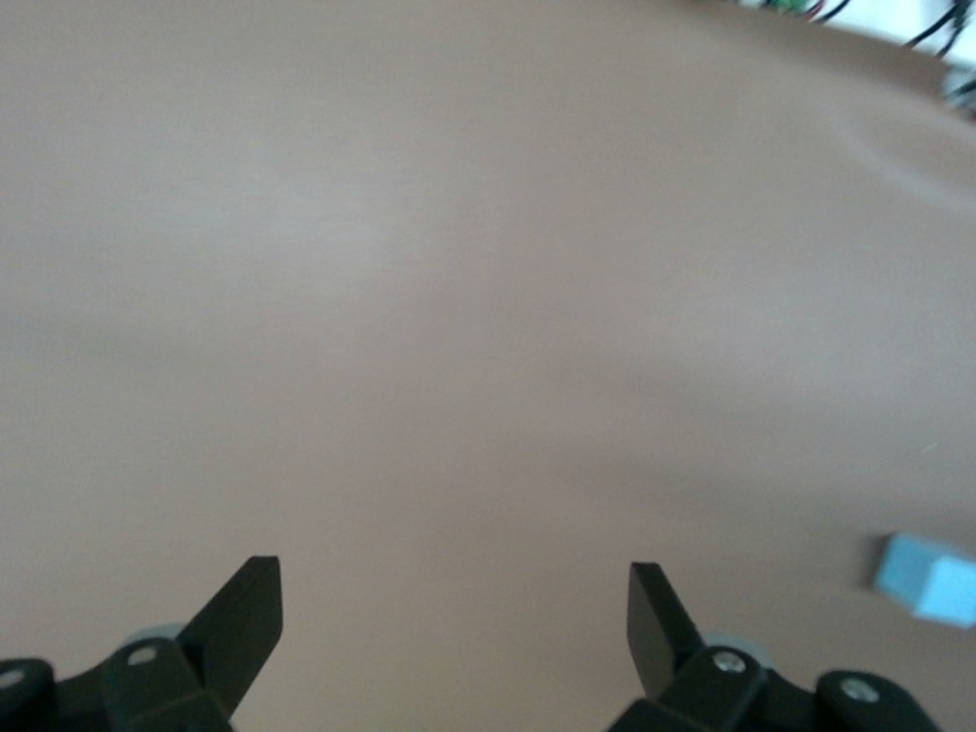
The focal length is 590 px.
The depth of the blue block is 22.7 inches.
